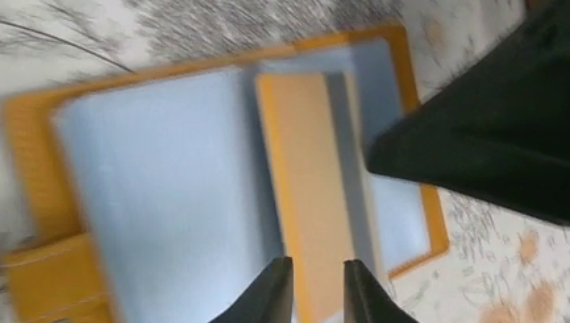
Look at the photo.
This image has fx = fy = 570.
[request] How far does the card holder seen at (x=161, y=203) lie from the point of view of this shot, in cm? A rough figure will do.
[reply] The card holder seen at (x=161, y=203) sits about 17 cm away.
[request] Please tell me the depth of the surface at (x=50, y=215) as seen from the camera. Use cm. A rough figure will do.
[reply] 17 cm.
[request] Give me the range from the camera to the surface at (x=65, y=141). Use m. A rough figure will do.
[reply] Maybe 0.17 m.
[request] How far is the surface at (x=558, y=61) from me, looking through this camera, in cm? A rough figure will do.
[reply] 18 cm.
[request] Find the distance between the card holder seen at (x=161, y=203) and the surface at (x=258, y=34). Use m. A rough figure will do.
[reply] About 0.07 m, straight-line.
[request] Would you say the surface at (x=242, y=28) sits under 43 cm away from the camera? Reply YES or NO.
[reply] YES.
